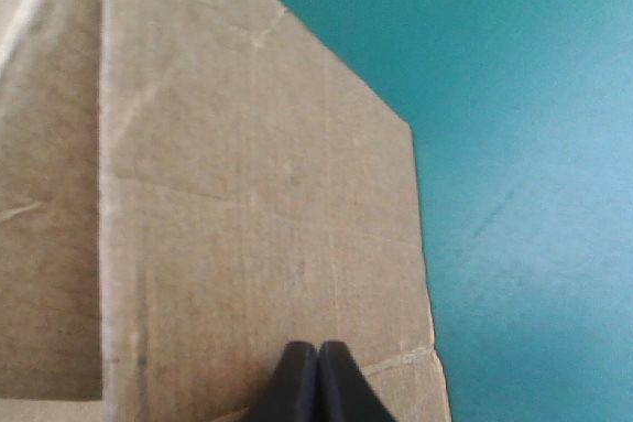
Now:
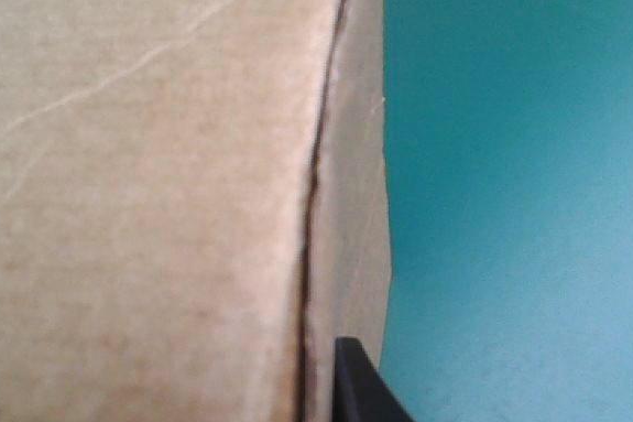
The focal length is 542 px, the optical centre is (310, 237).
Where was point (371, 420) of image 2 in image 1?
on the gripper
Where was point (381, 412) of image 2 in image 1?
on the gripper
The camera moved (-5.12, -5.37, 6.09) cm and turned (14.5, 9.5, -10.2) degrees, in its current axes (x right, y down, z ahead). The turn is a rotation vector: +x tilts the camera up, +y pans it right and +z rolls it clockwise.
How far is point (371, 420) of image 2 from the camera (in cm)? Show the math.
Same point in image 1: it moves with the camera, so can't triangulate
Depth by eye ≈ 8.6 cm
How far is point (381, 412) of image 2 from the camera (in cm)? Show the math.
Same point in image 1: it moves with the camera, so can't triangulate
Depth by eye ≈ 8.8 cm
